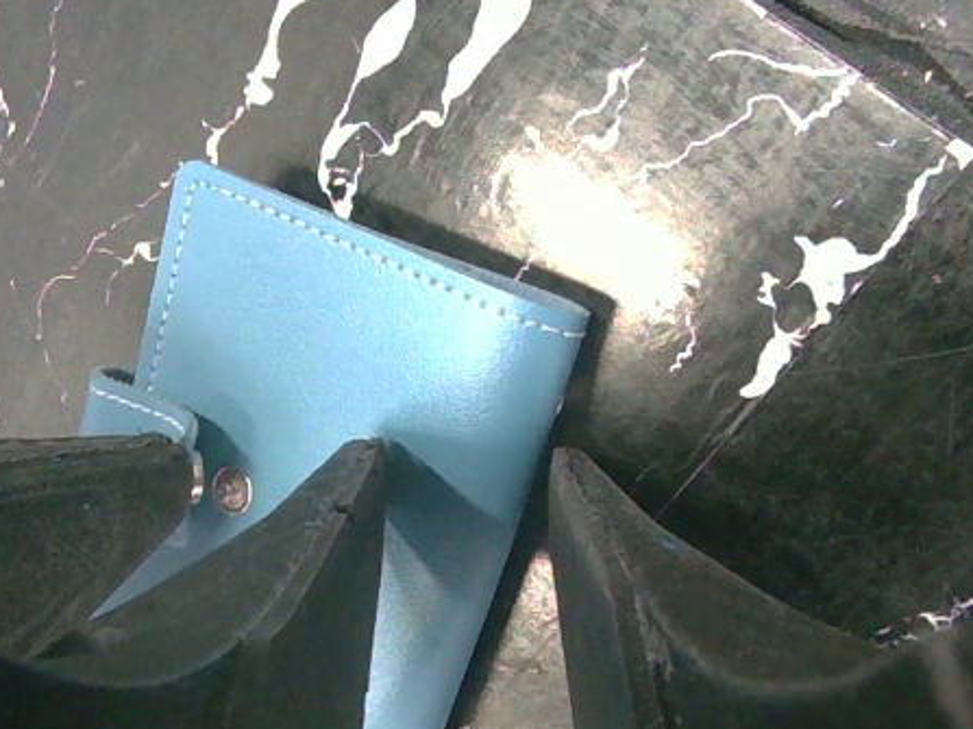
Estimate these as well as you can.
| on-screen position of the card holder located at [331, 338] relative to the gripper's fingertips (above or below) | above |
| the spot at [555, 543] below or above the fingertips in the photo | below |
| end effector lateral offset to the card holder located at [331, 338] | left by 21 mm |
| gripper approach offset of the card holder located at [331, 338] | 15 mm |
